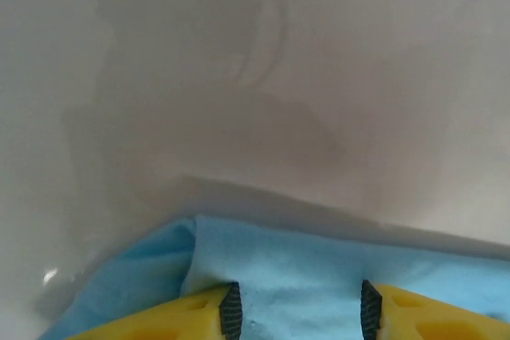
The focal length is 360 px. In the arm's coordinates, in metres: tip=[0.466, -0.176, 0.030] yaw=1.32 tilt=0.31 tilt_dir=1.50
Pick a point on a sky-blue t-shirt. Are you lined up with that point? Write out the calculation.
Sky-blue t-shirt: pixel (303, 260)
Going straight down, the gripper lands at: (299, 299)
Gap right in the picture ≈ 0.001 m
Gap up in the picture ≈ 0.013 m
Picture right, in the arm's axes = (cos(yaw), sin(yaw)) = (cos(1.32), sin(1.32)) = (0.248, 0.969)
Picture up, in the arm's axes = (-sin(yaw), cos(yaw)) = (-0.969, 0.248)
Move = gap right × picture right + gap up × picture up = 0.001 × (0.248, 0.969) + 0.013 × (-0.969, 0.248) = (-0.012, 0.004) m
Goal = tip + move = (0.466, -0.176) + (-0.012, 0.004) = (0.454, -0.172) m
Distance to move = √((-0.012)² + 0.004²) = 0.013 m
Lined up (within 0.02 m)? 0.013 < 0.02, so yes
